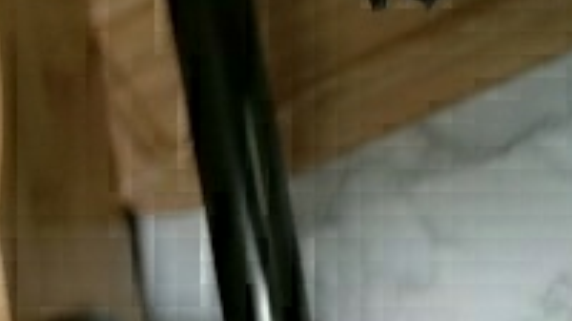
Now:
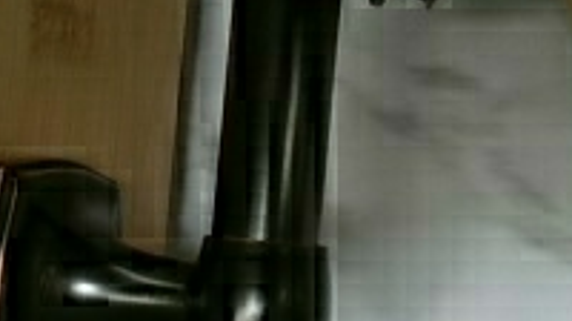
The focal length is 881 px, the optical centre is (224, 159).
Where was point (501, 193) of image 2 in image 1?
hidden
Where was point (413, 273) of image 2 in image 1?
out of view
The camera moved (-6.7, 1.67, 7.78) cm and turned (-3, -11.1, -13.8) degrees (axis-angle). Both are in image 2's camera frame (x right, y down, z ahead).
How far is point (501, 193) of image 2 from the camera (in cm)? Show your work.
In image 1: hidden, so can't triangulate
Depth by eye ≈ 22.7 cm
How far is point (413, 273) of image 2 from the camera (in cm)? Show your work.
In image 1: out of view, so can't triangulate
Depth by eye ≈ 23.5 cm
